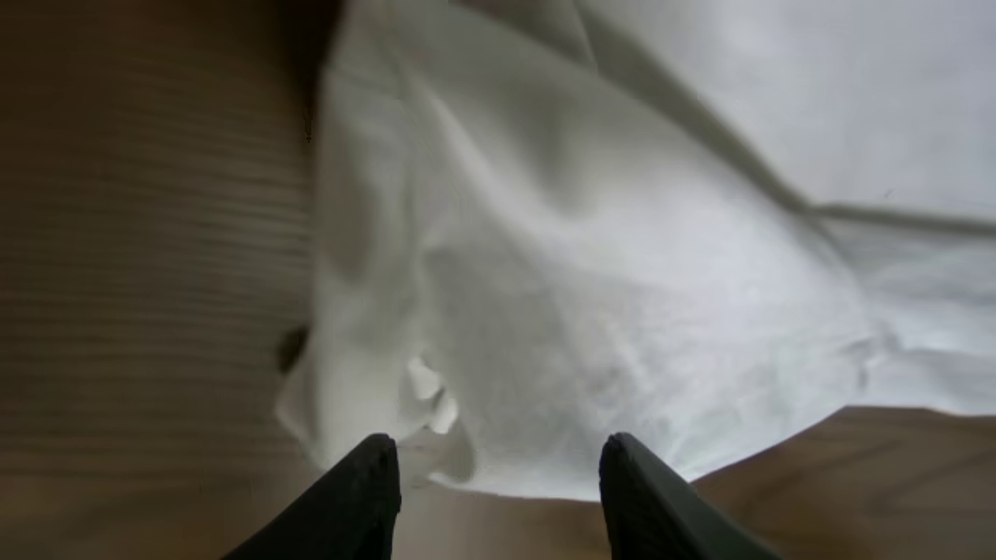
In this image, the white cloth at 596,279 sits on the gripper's right.
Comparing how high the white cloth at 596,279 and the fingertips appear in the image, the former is higher.
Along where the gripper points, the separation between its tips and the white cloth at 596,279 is 8.3 cm.
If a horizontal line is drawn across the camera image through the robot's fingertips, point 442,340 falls above it.
